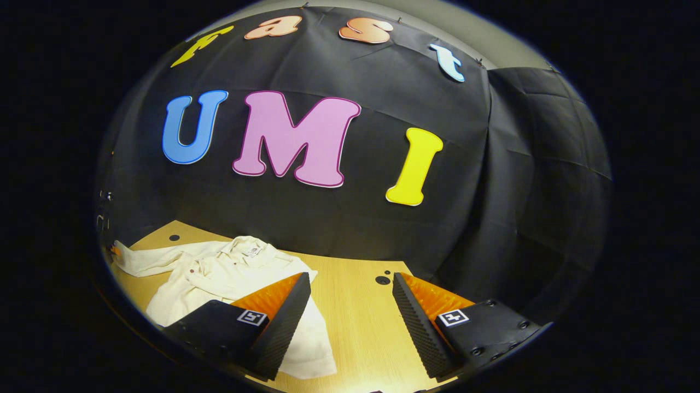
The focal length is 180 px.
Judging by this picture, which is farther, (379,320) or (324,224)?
(324,224)

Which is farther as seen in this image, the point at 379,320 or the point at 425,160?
the point at 425,160

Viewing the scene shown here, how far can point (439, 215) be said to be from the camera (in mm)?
714

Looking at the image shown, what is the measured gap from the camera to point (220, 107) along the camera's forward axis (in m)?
0.376

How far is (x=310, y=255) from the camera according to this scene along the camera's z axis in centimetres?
66.4

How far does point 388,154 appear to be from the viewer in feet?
1.880

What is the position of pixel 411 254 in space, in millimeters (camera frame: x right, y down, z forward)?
(280, 281, 749)

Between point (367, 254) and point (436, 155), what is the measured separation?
0.536 metres

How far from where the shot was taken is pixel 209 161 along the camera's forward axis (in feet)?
1.450

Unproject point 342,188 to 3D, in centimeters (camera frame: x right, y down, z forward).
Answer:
(-3.1, -4.6, 57.9)

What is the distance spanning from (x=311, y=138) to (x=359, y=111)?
18.4 centimetres

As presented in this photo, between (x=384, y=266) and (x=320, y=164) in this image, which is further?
(x=384, y=266)

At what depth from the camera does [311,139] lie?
1.623 ft

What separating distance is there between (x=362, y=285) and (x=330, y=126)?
59.6 cm

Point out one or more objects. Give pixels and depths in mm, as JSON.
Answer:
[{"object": "shirt", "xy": [219, 273], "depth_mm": 357}]

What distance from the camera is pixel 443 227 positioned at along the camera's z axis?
0.738m

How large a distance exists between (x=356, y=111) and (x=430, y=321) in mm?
587

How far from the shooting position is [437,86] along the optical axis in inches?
20.90
